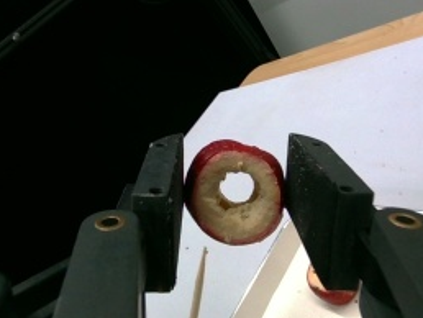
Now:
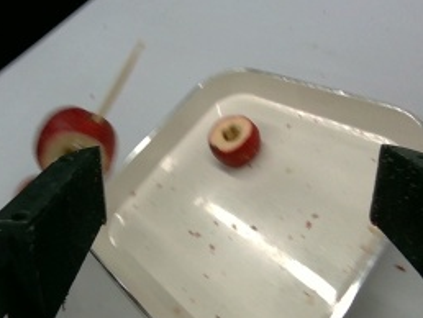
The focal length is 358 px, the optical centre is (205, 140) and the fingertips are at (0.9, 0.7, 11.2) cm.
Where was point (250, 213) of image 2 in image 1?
out of view
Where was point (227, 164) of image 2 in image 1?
[331, 303]
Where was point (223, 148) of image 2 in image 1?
[322, 289]
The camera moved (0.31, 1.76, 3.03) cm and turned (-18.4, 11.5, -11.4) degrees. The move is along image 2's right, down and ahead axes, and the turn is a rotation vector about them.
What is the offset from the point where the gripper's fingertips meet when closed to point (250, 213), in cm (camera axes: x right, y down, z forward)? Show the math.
In image 1: out of view, so can't triangulate
Estimated depth ~ 18.7 cm
Right of the camera = (x - centre x) * depth / focal length = (250 - 205) * 18.7 / 358 = 2.4 cm
Down from the camera = (y - centre y) * depth / focal length = (213 - 140) * 18.7 / 358 = 3.8 cm
Offset = (right, down, depth) - fingertips = (2.4, 3.8, 18.7) - (0.9, 0.7, 11.2) = (1.5, 3.1, 7.5) cm
Between the fingers? no
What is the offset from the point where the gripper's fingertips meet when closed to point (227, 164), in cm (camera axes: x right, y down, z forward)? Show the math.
In image 1: (331, 303)
Lens distortion: small
Without the rotation = (331, 303) rotated by (18.4, -11.5, 11.4) degrees = (228, 187)
Disparity in y = 187 - 164 = 23 px
Pixels from centre = 187 - 140 = 47 px
Depth = (focal length * move down - pixels from centre * move ahead) / disparity = (358 * 1.76 - 47 * 3.03) / 23 = (630.08 - 142.41) / 23 = 487.67 / 23 = 21.2 cm
Right of the camera = (x - centre x) * depth / focal length = (227 - 205) * 21.2 / 358 = 1.3 cm
Down from the camera = (y - centre y) * depth / focal length = (164 - 140) * 21.2 / 358 = 1.4 cm
Offset = (right, down, depth) - fingertips = (1.3, 1.4, 21.2) - (0.9, 0.7, 11.2) = (0.4, 0.7, 10.0) cm
Between the fingers? no
